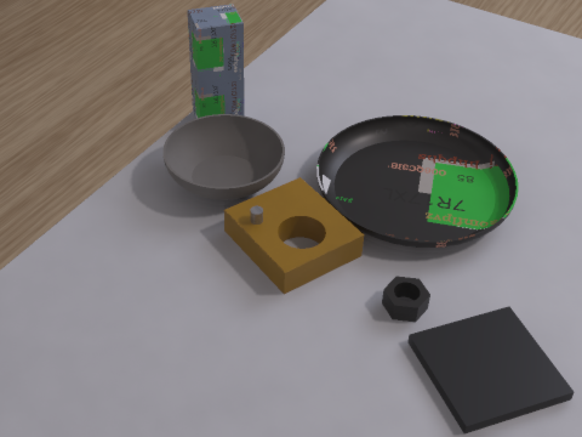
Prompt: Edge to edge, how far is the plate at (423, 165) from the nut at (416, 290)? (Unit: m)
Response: 0.030 meters

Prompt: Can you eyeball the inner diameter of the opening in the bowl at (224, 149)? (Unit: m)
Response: 0.085 meters

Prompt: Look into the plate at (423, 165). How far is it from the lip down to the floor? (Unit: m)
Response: 0.014 meters

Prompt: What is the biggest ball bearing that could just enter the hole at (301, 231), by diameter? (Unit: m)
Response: 0.032 meters

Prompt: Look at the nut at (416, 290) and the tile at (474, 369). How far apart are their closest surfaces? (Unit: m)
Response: 0.013 meters

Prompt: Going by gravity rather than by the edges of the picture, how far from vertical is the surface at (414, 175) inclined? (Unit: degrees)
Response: 90°

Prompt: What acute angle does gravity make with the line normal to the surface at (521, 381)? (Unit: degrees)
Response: 0°

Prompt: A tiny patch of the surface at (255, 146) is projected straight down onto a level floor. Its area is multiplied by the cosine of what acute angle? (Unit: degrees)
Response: 44°

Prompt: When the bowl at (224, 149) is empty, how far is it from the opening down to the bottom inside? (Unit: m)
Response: 0.024 meters

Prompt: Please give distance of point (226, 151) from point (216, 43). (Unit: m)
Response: 0.082 meters

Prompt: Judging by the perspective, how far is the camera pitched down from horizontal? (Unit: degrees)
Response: 42°

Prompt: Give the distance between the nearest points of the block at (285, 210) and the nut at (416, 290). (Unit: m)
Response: 0.037 meters

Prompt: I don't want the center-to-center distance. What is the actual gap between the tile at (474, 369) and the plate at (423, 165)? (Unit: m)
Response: 0.056 meters

